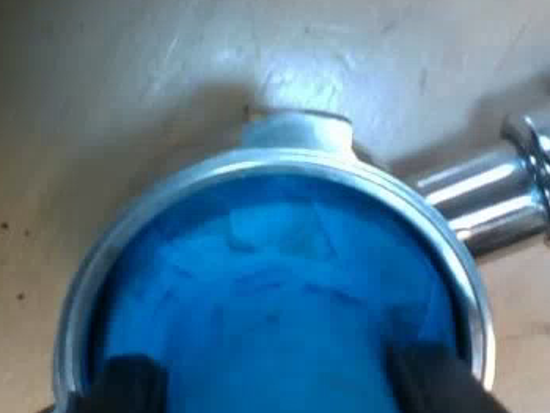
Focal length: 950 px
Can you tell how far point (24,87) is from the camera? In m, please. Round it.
0.15

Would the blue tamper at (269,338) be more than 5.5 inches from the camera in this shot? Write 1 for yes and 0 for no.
0

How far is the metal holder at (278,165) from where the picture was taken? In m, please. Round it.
0.12

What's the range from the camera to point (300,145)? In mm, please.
122

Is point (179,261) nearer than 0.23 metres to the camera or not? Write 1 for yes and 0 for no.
1

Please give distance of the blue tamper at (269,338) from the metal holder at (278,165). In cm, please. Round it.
3

